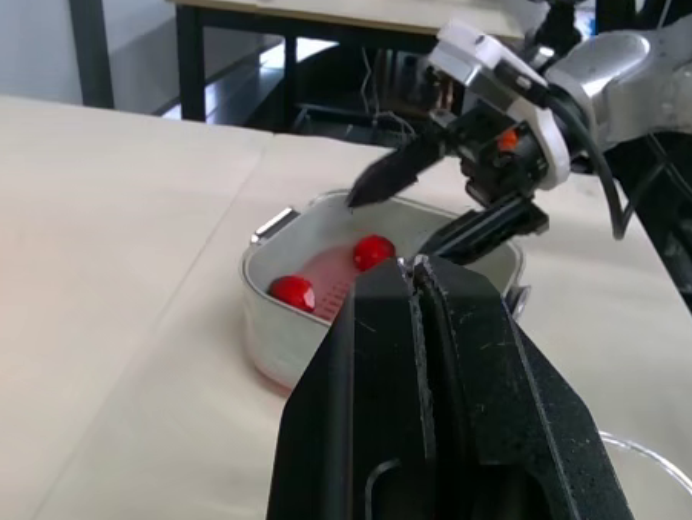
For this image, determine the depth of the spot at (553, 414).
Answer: About 6.4 centimeters
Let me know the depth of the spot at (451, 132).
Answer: About 32.8 centimeters
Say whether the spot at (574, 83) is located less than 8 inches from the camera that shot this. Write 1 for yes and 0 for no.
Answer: 0
